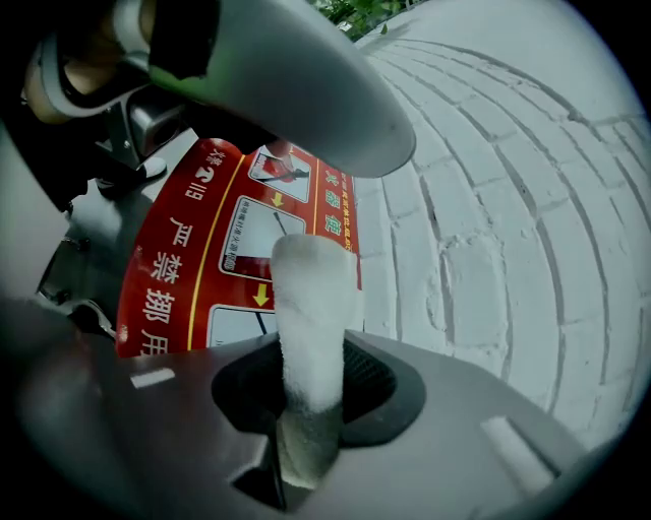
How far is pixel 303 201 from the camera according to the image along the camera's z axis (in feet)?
0.474

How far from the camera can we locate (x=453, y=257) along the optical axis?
0.148 meters

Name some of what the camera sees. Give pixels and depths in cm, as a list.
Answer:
- rolled white cloth (310, 306): 8.4 cm

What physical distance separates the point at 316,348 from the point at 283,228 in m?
0.091

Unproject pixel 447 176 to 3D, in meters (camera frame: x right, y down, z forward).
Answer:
(0.174, -0.111, 0.168)

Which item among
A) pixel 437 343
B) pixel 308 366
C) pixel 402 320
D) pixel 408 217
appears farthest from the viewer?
pixel 408 217

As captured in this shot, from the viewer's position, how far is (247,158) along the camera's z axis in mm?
116

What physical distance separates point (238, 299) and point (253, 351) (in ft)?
0.114

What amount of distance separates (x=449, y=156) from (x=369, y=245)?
0.188 m

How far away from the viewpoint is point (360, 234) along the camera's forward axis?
0.260 meters

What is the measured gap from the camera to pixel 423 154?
20.1 centimetres

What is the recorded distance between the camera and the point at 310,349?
0.252 ft

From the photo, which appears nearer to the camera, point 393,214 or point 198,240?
point 198,240

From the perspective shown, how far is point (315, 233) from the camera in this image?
143 mm

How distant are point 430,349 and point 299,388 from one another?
0.157 m

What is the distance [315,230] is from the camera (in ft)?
0.473

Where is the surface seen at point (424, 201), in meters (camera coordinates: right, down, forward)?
(0.144, -0.076, 0.190)
